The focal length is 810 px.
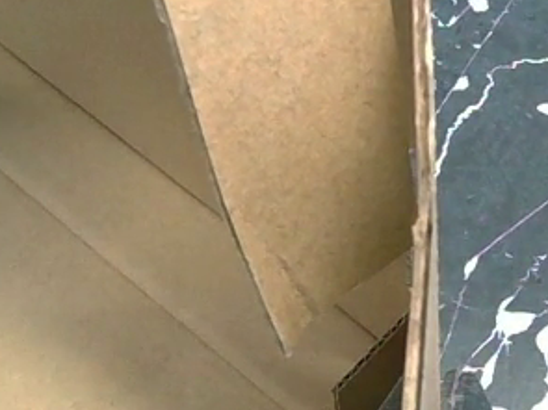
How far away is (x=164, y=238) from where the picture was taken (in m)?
0.221

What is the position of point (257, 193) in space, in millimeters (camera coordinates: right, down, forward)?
(-2, -2, 142)

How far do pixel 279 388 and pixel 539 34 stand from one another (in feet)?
0.473

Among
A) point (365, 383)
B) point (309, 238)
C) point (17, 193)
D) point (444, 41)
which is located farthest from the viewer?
point (444, 41)

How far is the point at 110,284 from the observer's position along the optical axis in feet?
0.710

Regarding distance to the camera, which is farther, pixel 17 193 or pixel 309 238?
pixel 17 193

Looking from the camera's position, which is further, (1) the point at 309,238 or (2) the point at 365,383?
(2) the point at 365,383

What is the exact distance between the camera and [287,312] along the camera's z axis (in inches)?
6.26

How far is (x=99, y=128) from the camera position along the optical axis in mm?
245

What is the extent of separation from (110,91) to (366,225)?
0.283ft

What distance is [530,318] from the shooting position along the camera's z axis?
197mm

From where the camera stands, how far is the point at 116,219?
0.227 metres

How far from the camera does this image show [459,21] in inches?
10.32

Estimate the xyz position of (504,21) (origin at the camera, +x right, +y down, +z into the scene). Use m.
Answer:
(0.074, -0.060, 0.260)

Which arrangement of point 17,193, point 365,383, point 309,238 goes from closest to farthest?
point 309,238 < point 365,383 < point 17,193

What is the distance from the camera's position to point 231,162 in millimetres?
135

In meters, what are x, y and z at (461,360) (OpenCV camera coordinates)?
(0.046, 0.038, 0.193)

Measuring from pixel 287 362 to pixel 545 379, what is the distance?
0.063 m

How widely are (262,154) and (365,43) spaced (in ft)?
0.081

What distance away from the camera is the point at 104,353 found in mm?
205

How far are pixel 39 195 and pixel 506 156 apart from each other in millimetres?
127

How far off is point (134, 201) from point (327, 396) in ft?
0.253
